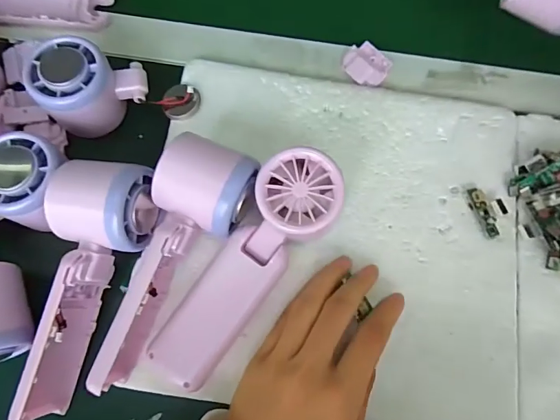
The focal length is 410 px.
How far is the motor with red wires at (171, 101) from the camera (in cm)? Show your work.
Endpoints: (141, 103), (200, 95)
Actual size ≈ 4.6 cm
Size in the image = √((200 - 141)² + (103 - 95)²) = 60 px
Depth = focal length · actual size / size in the image = 410 · 4.6 / 60 = 31.4 cm
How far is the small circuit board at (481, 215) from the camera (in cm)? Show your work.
Endpoints: (469, 188), (497, 236)
Actual size ≈ 4.1 cm
Size in the image = √((497 - 469)² + (236 - 188)²) = 56 px
Depth = focal length · actual size / size in the image = 410 · 4.1 / 56 = 30.0 cm
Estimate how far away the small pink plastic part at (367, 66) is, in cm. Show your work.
Endpoints: (348, 50), (384, 80)
Actual size ≈ 3.9 cm
Size in the image = √((384 - 348)² + (80 - 50)²) = 47 px
Depth = focal length · actual size / size in the image = 410 · 3.9 / 47 = 34.0 cm
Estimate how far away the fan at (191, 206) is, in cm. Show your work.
Endpoints: (214, 141), (99, 396)
Actual size ≈ 17.6 cm
Size in the image = √((214 - 99)² + (396 - 141)²) = 280 px
Depth = focal length · actual size / size in the image = 410 · 17.6 / 280 = 25.8 cm
